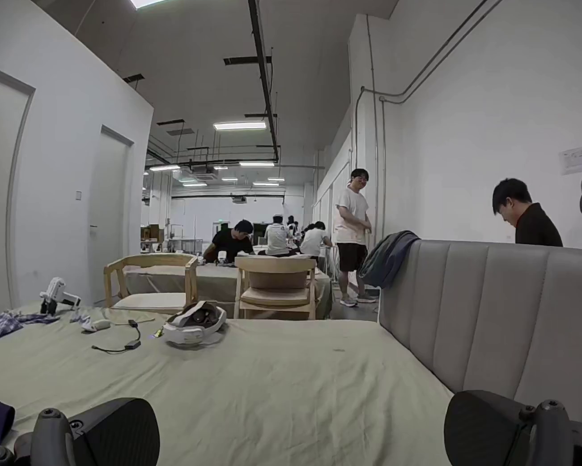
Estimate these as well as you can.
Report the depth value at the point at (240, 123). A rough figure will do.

583 centimeters

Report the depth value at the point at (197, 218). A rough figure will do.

733 centimeters

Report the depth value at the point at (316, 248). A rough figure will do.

483 centimeters

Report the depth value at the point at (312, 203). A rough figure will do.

758 centimeters

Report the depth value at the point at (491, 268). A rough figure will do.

42 centimeters

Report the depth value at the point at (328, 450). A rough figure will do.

32 centimeters

